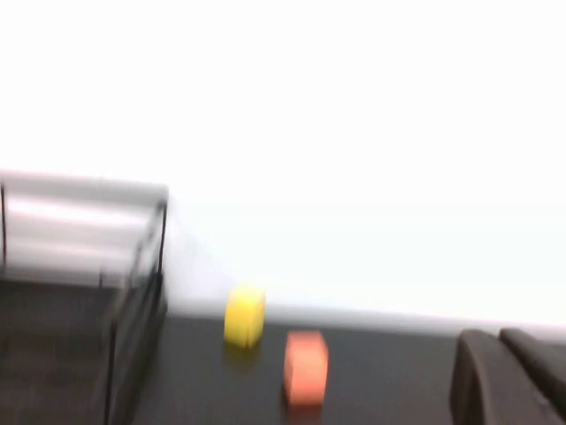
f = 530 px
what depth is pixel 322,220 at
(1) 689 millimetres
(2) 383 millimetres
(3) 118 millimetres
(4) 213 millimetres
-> (1)
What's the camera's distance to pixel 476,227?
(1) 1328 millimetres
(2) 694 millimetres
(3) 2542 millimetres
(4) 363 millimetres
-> (2)
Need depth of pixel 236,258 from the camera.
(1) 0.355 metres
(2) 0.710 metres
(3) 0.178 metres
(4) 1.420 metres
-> (2)
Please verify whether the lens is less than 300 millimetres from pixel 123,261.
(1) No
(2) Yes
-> (1)
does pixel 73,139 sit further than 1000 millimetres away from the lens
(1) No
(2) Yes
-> (1)
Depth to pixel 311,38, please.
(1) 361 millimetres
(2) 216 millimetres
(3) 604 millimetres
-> (3)
